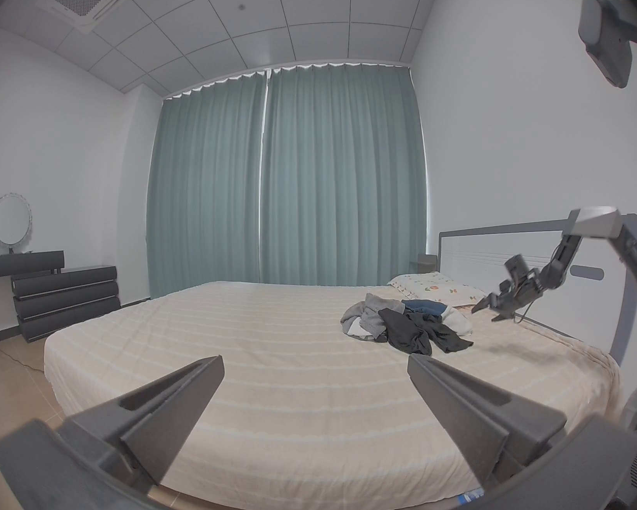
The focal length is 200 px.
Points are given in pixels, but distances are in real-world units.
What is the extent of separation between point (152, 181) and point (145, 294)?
150.5cm

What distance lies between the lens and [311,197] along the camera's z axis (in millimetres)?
1950

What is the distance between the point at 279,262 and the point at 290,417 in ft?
5.70

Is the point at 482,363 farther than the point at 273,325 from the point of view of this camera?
No

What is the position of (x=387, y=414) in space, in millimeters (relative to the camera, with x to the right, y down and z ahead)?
(142, 320, 327)

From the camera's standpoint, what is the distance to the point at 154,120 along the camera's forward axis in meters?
1.97

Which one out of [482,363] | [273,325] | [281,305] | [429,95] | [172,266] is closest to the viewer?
[482,363]

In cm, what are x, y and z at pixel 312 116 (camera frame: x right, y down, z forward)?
(-5.8, -147.3, 190.3)

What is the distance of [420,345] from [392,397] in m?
0.27

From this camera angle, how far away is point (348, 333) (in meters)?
0.70

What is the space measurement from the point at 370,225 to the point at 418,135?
112.6 cm

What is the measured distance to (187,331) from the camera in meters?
0.67

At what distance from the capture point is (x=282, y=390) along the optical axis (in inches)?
16.07

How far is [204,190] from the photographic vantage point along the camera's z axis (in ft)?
6.67

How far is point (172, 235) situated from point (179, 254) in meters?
0.26

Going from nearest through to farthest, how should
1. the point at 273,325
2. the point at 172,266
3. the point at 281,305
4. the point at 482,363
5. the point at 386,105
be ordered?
the point at 482,363 < the point at 273,325 < the point at 281,305 < the point at 386,105 < the point at 172,266

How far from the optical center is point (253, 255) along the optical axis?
2.02 m

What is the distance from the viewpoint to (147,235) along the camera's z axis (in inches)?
83.29

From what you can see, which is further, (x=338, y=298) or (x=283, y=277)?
(x=283, y=277)

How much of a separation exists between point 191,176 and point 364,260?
218.1cm

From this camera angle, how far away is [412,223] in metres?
1.92

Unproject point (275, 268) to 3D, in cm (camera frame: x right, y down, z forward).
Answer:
(-43.5, 14.1, 201.6)
